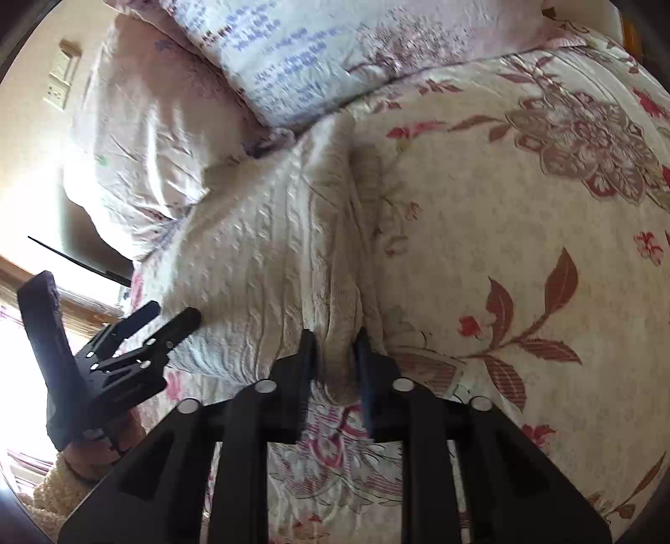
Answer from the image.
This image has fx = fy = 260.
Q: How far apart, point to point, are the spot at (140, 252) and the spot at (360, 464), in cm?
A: 54.6 cm.
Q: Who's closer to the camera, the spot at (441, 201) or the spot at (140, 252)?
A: The spot at (441, 201).
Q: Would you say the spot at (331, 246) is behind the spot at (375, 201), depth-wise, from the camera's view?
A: No.
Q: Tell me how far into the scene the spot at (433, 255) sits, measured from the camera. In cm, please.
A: 13.5 cm.
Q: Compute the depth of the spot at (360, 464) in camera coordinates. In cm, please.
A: 11.5 cm.
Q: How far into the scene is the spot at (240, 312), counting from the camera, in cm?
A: 14.3 cm.
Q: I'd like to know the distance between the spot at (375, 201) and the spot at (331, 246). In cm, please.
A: 6.9 cm.
